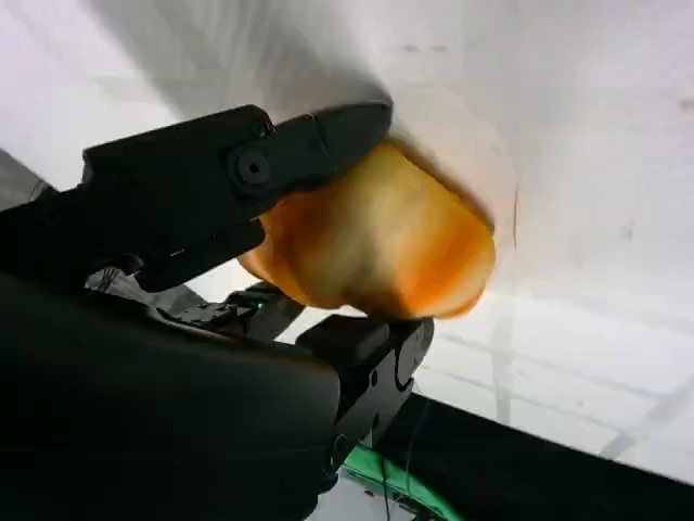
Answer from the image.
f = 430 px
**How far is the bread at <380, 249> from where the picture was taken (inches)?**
Close to 4.5 in.

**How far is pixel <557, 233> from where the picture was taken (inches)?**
Close to 5.3 in.

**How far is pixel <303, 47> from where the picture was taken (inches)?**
Close to 4.4 in.

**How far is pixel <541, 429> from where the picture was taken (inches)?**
Close to 14.4 in.

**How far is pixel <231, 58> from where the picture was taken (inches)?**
Close to 5.0 in.

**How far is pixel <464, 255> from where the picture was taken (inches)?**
Close to 5.1 in.

